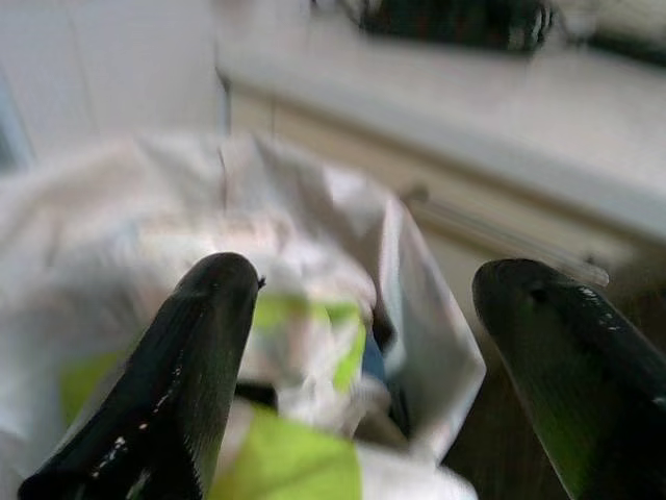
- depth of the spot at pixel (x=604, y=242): 367 millimeters.
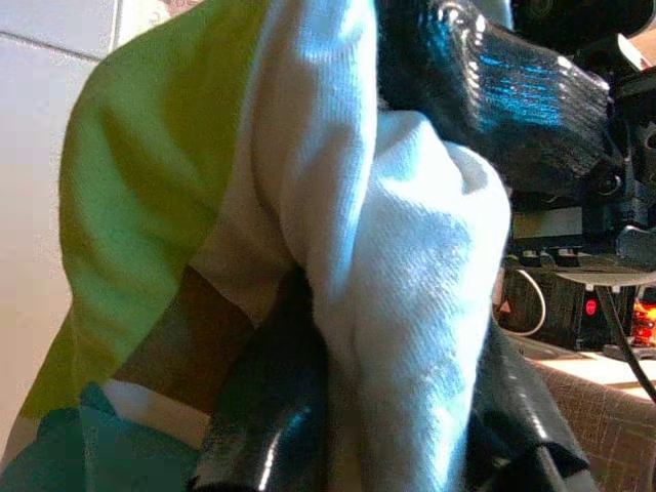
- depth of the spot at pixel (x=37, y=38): 261 millimeters.
